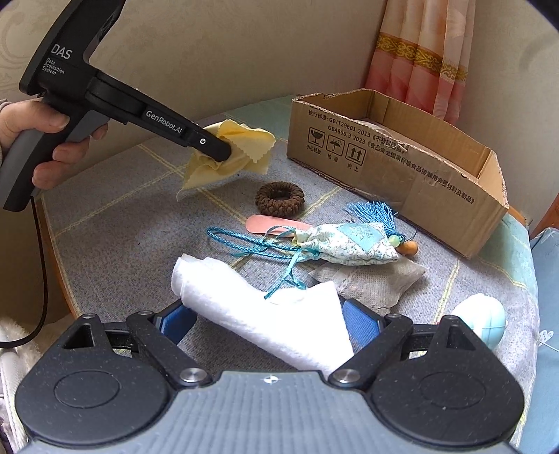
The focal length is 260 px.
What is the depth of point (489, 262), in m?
0.22
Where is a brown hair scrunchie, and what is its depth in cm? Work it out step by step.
Pixel: (280, 198)
Opposite edges: (255, 195), (304, 203)
Apparent size = sqrt((304 - 255)^2 + (203 - 195)^2) = 50 px
Physical size ≈ 4.5 cm
Distance from the camera = focal length * physical size / apparent size = 260 * 4.5 / 50 = 23.4 cm
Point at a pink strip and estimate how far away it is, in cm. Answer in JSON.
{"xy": [266, 224], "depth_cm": 22.2}
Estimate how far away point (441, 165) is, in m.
0.19
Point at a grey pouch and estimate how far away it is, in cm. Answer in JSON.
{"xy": [374, 283], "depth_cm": 16.8}
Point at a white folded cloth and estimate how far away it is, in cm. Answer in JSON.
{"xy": [273, 314], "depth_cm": 11.4}
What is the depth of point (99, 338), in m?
0.07
